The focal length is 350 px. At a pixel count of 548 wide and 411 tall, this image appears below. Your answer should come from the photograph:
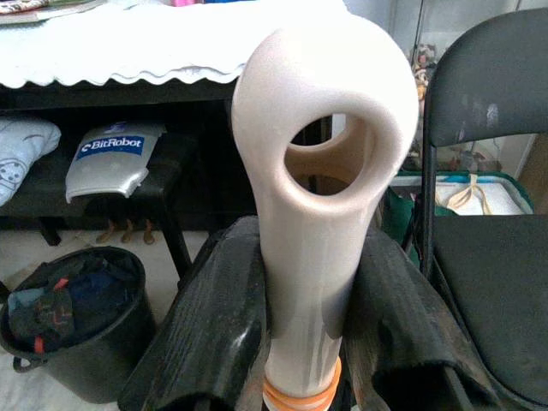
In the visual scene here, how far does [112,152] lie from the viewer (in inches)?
28.81

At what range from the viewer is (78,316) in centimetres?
69.9

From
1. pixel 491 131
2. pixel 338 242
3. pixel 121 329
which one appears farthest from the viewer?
pixel 121 329

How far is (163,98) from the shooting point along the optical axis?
0.650 m

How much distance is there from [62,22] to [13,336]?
60.4cm

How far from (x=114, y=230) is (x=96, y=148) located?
555 mm

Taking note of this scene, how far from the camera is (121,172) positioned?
700mm

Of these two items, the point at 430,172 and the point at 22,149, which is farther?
the point at 22,149

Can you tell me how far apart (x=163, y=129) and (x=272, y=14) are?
1.297ft

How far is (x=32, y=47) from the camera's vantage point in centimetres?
61.8

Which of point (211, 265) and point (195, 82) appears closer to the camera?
point (211, 265)

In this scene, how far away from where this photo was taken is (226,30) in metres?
0.577

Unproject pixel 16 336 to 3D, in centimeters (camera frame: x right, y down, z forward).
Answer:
(-51.5, 25.6, 68.4)

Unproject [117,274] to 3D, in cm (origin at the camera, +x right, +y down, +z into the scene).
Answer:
(-36.2, 15.2, 78.5)

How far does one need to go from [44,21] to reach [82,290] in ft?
1.724

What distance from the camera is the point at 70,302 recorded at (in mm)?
717

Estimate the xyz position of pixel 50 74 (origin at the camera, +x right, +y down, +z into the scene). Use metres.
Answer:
(-0.422, -0.247, 0.639)

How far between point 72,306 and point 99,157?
311 mm

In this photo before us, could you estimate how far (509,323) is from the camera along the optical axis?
19.64 inches

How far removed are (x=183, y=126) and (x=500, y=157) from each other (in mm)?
1111

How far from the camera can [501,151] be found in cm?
126.2

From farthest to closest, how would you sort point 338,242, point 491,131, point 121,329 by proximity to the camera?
point 121,329 > point 491,131 > point 338,242

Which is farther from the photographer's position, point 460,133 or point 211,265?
point 460,133
